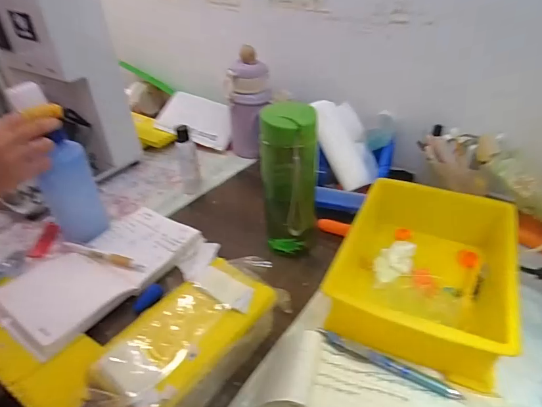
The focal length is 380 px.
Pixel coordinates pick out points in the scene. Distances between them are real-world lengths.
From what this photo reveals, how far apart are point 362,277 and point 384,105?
330mm

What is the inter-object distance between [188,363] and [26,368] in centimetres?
21.8

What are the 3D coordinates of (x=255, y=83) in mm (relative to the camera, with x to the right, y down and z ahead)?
(-28, -222, 711)

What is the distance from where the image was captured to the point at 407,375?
0.371 m

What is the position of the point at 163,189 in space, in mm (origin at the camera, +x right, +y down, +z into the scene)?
(-193, -26, 699)

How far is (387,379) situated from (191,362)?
194 millimetres

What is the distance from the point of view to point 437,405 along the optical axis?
1.146 feet

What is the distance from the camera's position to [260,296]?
0.362m

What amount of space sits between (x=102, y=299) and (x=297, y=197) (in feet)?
0.874

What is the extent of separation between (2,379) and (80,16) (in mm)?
498

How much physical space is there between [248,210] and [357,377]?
1.076 feet

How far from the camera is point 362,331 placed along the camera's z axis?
1.370 ft

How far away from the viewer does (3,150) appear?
430 mm

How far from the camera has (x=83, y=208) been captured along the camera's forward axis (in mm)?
549

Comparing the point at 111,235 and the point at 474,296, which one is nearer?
the point at 474,296

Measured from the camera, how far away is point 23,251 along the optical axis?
0.600 m

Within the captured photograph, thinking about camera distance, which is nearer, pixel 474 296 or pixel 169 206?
pixel 474 296

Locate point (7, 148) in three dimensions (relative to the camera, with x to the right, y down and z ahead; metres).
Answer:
(-0.292, -0.061, 0.433)

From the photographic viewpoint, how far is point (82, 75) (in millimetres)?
624

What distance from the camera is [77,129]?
703 millimetres

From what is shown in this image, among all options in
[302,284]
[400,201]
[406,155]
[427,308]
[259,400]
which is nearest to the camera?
[259,400]

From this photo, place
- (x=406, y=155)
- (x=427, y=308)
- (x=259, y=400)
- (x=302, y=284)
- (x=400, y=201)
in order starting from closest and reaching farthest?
(x=259, y=400) → (x=427, y=308) → (x=302, y=284) → (x=400, y=201) → (x=406, y=155)

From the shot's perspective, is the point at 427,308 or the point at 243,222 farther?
the point at 243,222
